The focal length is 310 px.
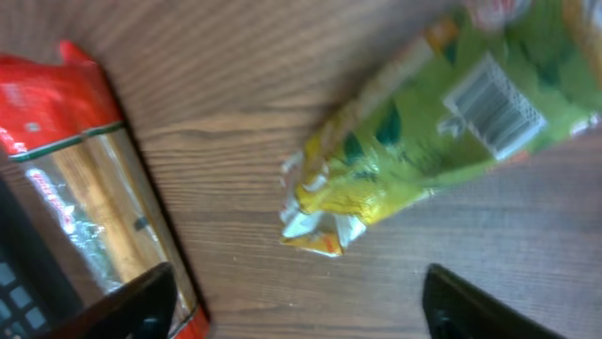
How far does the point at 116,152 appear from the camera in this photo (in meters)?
0.23

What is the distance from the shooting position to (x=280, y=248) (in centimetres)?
22.6

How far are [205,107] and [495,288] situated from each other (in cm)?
20.5

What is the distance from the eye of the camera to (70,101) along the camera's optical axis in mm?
203

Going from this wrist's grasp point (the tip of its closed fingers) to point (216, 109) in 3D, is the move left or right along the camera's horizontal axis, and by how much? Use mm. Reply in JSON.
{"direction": "left", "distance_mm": 53}

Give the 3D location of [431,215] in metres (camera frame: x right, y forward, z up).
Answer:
(0.073, 0.166, -0.026)

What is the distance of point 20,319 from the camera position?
1.265 ft

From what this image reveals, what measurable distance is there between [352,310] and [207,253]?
13.1 cm

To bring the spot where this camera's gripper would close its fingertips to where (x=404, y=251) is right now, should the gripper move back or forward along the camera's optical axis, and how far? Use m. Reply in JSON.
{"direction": "forward", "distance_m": 0.088}

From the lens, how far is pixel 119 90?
231 millimetres

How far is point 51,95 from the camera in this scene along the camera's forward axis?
0.20 m

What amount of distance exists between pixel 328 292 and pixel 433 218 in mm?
100

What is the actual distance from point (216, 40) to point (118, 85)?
0.335 feet

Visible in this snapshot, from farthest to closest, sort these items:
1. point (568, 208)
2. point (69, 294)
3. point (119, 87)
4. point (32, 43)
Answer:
point (69, 294), point (32, 43), point (119, 87), point (568, 208)

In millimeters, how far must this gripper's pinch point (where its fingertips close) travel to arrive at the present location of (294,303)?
168

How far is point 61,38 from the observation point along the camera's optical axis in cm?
23.6

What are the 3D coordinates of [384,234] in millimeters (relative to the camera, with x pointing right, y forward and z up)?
(52, 184, -40)

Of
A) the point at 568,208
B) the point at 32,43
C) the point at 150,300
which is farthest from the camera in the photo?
the point at 32,43

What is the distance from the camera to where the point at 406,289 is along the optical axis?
194 mm

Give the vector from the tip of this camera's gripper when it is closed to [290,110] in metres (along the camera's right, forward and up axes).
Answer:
(-0.005, 0.082, 0.068)

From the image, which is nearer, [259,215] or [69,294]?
[259,215]

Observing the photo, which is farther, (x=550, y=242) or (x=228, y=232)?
(x=228, y=232)

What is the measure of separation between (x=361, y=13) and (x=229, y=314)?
0.913 feet

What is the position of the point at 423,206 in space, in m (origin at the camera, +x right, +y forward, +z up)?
(0.069, 0.166, -0.021)

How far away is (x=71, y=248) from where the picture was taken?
0.39m
